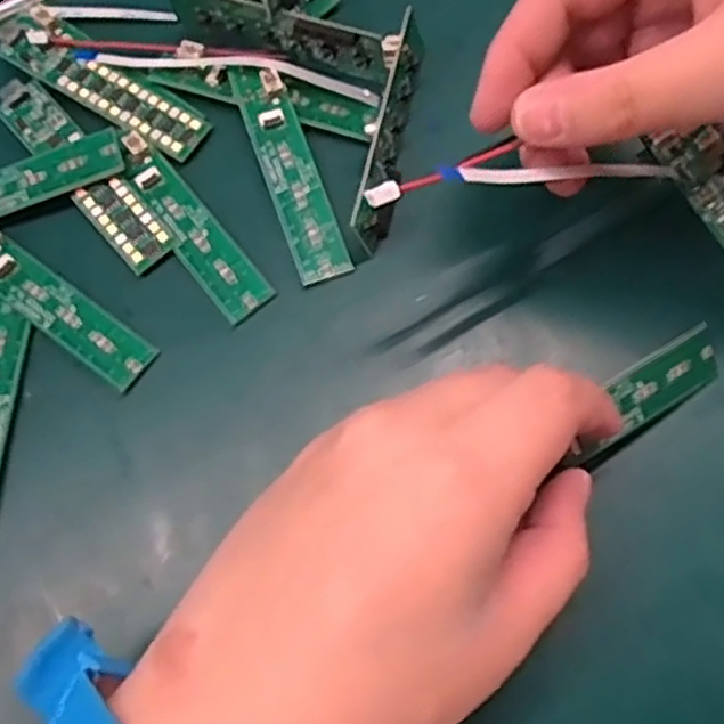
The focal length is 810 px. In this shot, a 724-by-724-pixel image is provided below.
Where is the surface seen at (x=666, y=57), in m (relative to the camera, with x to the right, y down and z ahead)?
(0.071, -0.071, 0.187)

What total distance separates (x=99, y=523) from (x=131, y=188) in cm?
11.1

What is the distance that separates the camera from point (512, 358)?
0.834ft

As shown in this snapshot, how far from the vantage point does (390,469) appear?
166 mm

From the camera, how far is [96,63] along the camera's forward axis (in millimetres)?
286

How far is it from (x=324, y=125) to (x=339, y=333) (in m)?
0.075

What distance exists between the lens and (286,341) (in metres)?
0.258

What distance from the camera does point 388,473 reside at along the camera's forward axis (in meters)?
0.166

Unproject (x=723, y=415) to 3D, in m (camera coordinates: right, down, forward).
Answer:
(0.110, 0.016, 0.246)

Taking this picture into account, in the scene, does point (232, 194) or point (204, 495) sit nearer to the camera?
point (204, 495)

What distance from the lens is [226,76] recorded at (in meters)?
0.281

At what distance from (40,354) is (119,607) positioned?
0.084 m

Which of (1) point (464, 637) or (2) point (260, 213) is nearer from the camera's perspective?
(1) point (464, 637)

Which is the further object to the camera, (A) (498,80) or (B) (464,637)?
(A) (498,80)

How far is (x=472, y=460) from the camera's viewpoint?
0.538ft

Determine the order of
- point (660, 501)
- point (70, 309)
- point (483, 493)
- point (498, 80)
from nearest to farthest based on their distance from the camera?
point (483, 493) → point (498, 80) → point (660, 501) → point (70, 309)

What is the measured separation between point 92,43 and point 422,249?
141mm

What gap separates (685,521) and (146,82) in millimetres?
229

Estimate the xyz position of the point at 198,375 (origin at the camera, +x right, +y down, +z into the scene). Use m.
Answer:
(-0.052, 0.004, 0.255)

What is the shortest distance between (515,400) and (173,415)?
120mm

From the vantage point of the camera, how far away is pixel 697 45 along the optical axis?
184 mm

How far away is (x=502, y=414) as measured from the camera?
0.571 feet

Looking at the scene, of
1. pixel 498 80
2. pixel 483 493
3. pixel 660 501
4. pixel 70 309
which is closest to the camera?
pixel 483 493
